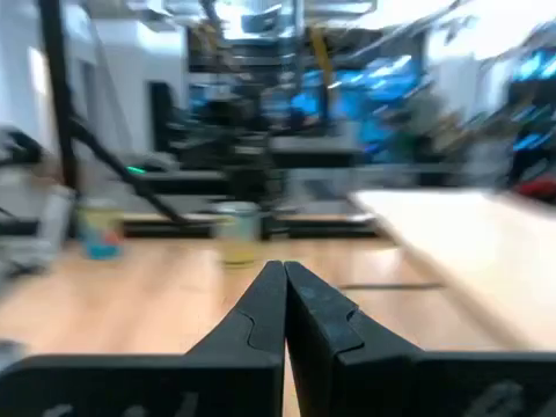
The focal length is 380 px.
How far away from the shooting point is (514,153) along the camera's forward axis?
4.005m

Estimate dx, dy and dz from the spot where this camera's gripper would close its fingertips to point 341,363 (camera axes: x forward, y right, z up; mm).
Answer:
(-51, 7, -5)

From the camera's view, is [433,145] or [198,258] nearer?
[198,258]

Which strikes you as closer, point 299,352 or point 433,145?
point 299,352

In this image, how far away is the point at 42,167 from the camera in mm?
841

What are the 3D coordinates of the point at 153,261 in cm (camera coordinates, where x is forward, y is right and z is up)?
(63.7, -21.6, -9.1)

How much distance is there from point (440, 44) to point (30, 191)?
173.64 inches

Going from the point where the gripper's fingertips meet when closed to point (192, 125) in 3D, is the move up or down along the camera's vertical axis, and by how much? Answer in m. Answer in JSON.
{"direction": "up", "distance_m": 0.153}

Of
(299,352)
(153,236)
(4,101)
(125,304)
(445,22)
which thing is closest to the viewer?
(299,352)

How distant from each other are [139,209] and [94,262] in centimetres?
27.4

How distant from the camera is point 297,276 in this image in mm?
95

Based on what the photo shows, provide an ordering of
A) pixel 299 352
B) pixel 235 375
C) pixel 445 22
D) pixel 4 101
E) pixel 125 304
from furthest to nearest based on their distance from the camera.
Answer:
pixel 445 22 → pixel 4 101 → pixel 125 304 → pixel 299 352 → pixel 235 375

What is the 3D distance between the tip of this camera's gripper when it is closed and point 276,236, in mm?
650

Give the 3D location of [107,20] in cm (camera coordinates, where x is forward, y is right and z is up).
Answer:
(422.2, -198.2, 218.2)

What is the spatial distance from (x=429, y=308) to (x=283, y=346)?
1.626 feet

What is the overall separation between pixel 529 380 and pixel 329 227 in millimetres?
746

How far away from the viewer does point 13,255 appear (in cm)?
63.9

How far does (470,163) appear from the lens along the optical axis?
4174mm

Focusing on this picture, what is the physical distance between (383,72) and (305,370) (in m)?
4.561

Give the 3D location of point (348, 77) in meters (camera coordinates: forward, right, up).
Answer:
(4.242, 0.768, 1.457)

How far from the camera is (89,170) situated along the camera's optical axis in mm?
723

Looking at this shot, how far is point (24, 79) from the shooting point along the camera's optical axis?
152.55 inches

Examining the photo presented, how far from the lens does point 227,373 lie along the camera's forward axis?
0.035m

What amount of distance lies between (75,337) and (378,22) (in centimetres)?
451.1

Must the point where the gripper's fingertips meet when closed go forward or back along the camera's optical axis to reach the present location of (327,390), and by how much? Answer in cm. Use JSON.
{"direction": "back", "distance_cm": 4.4}

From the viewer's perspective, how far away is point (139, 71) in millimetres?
4373
